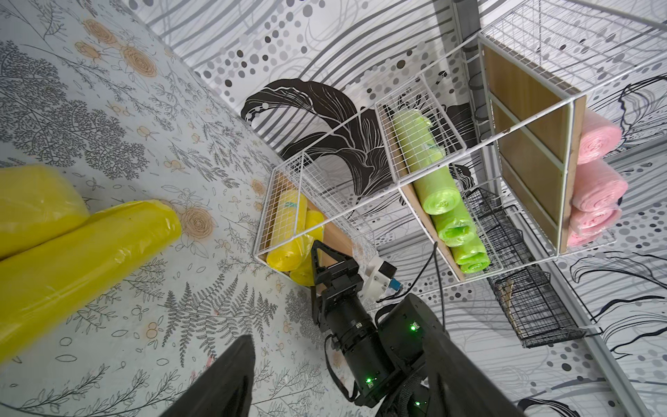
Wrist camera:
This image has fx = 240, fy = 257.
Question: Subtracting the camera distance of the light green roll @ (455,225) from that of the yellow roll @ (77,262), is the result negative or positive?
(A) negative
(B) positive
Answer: (A) negative

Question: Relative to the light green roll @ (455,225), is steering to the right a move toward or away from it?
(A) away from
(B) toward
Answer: (B) toward

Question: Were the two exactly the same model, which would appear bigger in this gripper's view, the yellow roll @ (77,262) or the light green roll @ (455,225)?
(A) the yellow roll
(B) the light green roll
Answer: (A) the yellow roll

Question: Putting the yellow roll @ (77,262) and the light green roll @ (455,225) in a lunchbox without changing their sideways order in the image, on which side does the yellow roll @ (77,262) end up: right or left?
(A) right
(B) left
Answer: (B) left

